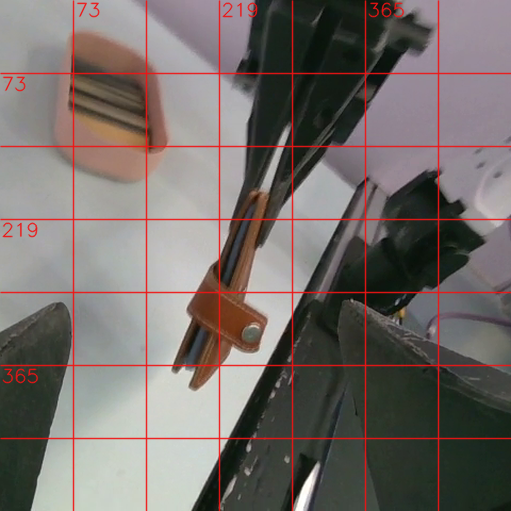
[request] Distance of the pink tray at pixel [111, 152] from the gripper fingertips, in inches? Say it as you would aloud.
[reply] eleven inches
